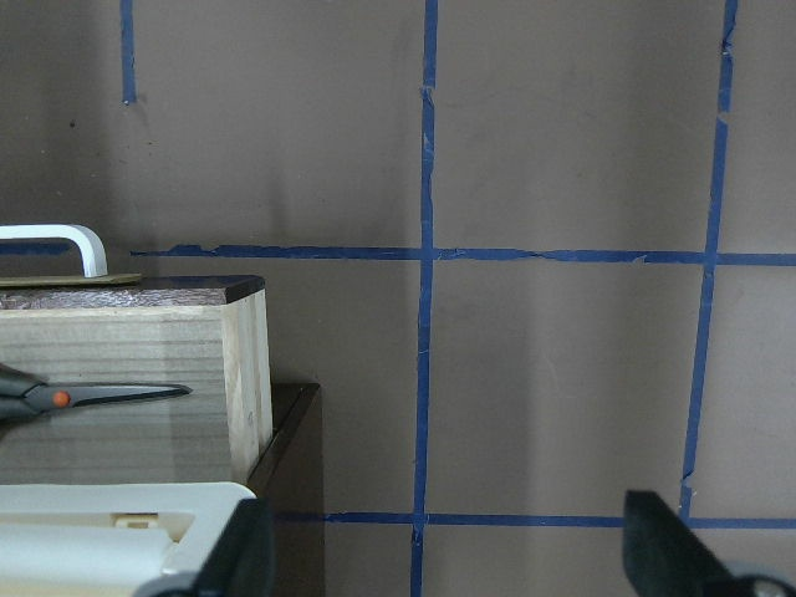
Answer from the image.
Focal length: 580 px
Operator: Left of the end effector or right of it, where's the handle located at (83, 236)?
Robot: Left.
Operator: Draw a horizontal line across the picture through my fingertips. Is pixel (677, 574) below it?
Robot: Yes.
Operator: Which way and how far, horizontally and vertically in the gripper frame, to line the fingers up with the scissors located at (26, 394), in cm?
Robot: 23.7 centimetres to the left, 2.1 centimetres down.
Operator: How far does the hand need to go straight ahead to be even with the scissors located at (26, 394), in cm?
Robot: Approximately 18.4 centimetres.
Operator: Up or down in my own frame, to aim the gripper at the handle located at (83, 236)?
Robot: Up.
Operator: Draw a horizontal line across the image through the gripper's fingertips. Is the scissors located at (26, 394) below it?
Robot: No.
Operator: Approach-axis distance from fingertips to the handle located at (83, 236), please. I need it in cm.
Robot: Approximately 23.0 centimetres.
